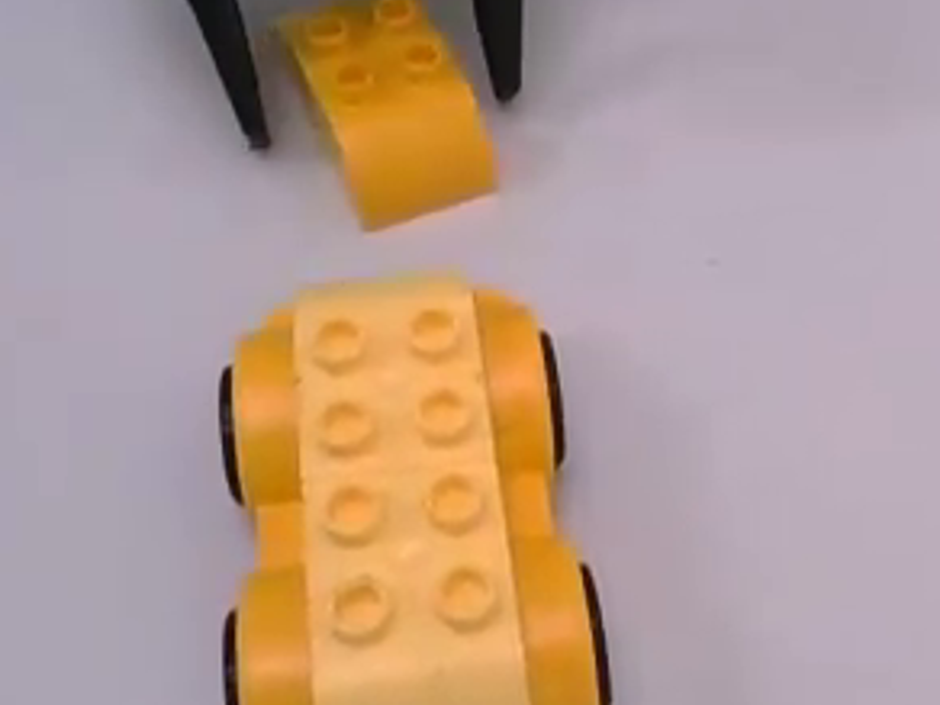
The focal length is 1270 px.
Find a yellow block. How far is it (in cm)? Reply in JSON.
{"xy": [384, 82], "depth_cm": 27.9}
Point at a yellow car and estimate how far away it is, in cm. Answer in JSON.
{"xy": [413, 629], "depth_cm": 18.9}
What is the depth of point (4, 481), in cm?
24.1
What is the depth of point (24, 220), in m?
0.276
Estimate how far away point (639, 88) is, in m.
0.309
